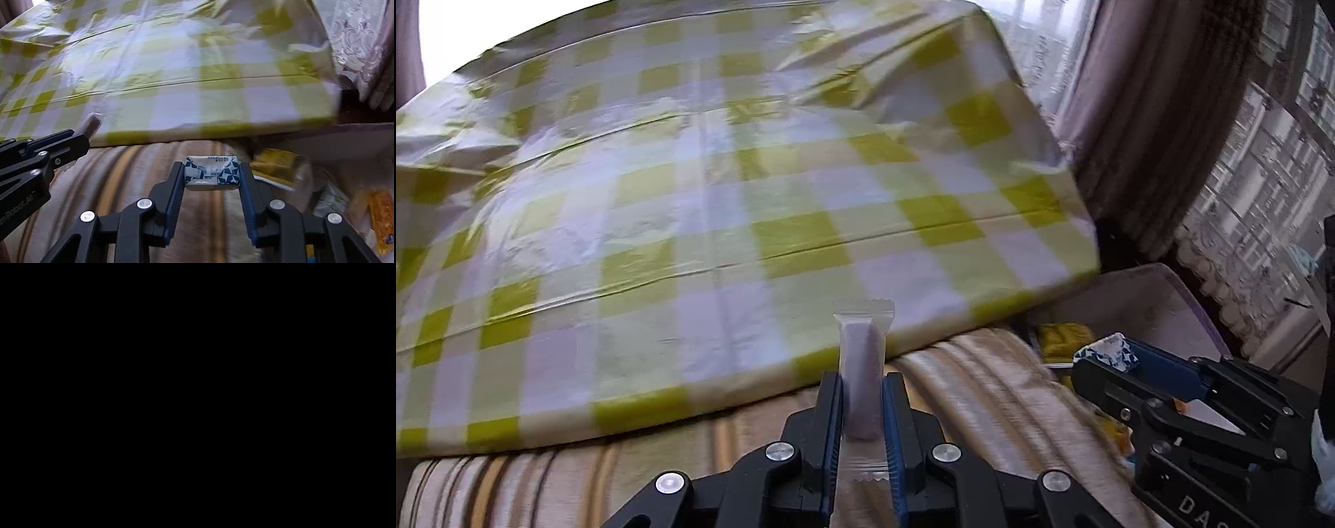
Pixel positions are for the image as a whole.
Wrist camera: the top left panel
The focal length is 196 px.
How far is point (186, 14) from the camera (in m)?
0.40
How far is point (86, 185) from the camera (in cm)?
13.7
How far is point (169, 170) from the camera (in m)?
0.15
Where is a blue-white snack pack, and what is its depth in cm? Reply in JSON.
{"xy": [211, 172], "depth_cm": 11.3}
